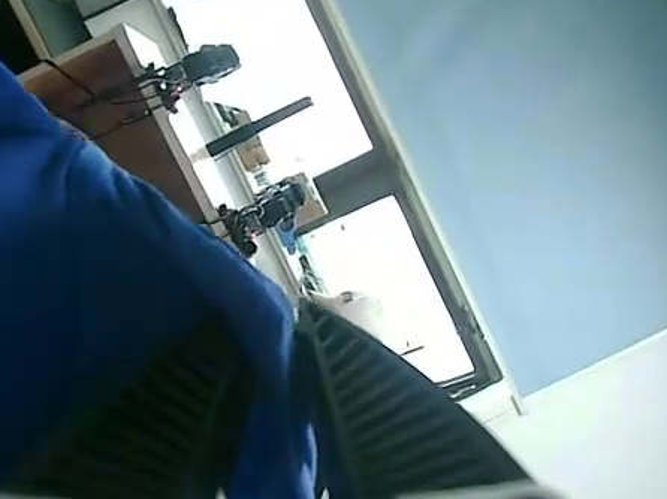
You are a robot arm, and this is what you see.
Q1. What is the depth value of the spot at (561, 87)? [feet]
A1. 7.6

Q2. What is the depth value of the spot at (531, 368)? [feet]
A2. 8.1

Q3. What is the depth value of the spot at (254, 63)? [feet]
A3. 8.4

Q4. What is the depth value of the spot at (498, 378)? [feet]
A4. 8.4

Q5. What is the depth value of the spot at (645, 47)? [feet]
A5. 7.5

